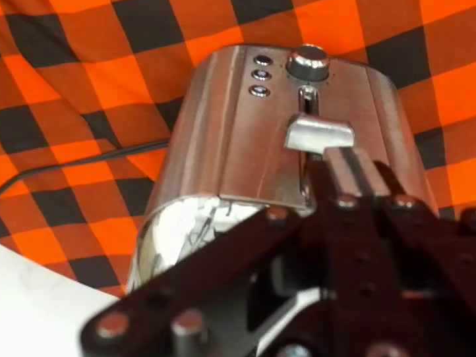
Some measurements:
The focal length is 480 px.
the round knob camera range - 11.5 inches
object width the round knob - 0.9 inches
